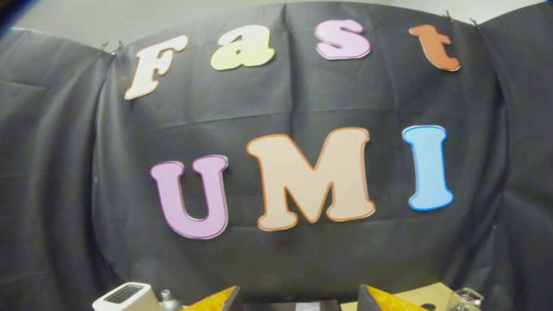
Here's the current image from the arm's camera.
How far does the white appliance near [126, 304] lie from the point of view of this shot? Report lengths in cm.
Somewhere near 41.7 cm.

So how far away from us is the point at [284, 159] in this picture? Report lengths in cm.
It's 70.3 cm away.

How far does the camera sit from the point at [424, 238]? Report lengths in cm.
63.8 cm, roughly.

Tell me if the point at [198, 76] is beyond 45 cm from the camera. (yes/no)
Yes

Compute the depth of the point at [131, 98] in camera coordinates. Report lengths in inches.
About 32.1 in from the camera.

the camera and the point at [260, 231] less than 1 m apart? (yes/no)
Yes

